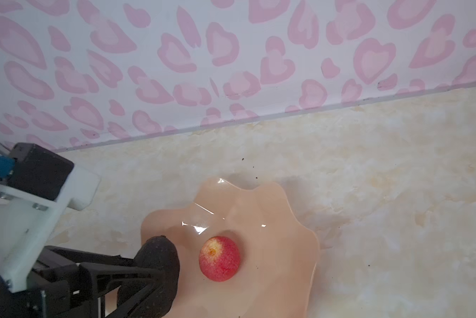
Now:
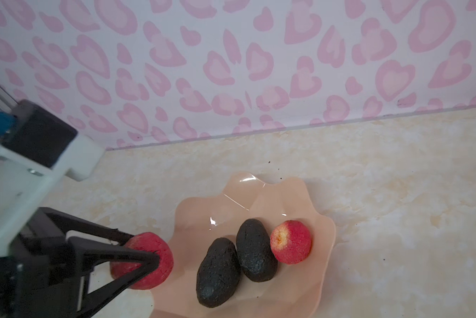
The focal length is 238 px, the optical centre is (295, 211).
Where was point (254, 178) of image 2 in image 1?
[228, 183]
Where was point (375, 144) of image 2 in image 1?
[355, 134]
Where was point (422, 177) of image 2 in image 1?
[405, 170]
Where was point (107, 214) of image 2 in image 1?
[65, 228]
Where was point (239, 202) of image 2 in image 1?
[212, 212]
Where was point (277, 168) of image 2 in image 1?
[252, 166]
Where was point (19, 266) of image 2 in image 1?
moved
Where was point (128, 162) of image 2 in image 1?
[85, 165]
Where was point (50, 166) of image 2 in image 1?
moved
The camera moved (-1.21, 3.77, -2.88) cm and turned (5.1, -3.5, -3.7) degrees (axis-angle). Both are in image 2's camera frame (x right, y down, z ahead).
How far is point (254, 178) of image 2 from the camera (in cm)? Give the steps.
Match in image 1: (228, 183)
Lens distortion: small
Without the rotation = (228, 183) rotated by (-5.1, 3.5, 3.7) degrees = (245, 201)
Shift in y = 201 - 178 = 23 px
Pixels from centre = 201 - 211 = -10 px
Depth = (focal length * move down - pixels from centre * move ahead) / shift = (238 * 3.77 - (-10) * (-2.88)) / 23 = (897.26 - 28.8) / 23 = 868.46 / 23 = 37.8 cm
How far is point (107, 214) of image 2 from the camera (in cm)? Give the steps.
Match in image 1: (65, 228)
Lens distortion: small
Without the rotation = (65, 228) rotated by (-5.1, 3.5, 3.7) degrees = (89, 234)
Shift in y = 234 - 214 = 20 px
Pixels from centre = 234 - 211 = 23 px
Depth = (focal length * move down - pixels from centre * move ahead) / shift = (238 * 3.77 - 23 * (-2.88)) / 20 = (897.26 - (-66.24)) / 20 = 963.5 / 20 = 48.2 cm
